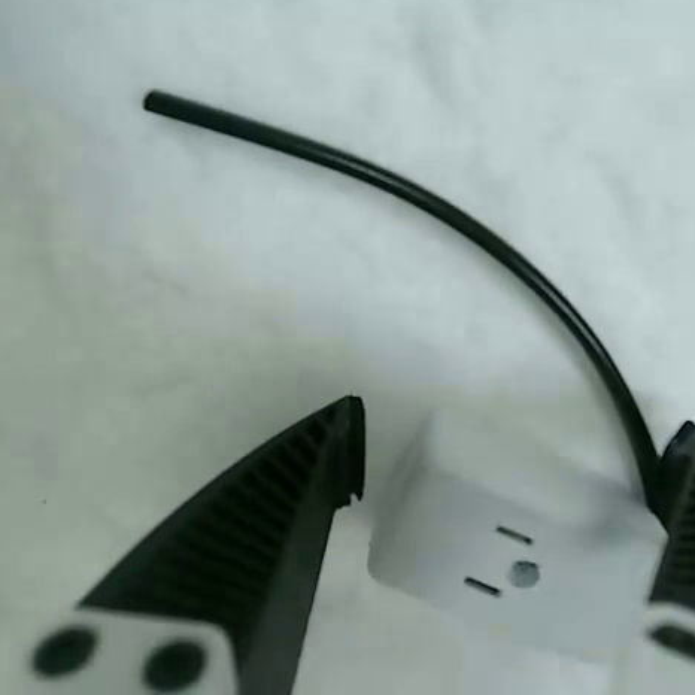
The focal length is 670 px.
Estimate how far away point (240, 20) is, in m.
0.112
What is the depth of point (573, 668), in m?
0.153
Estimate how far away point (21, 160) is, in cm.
12.3
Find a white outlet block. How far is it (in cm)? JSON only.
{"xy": [497, 530], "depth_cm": 12.1}
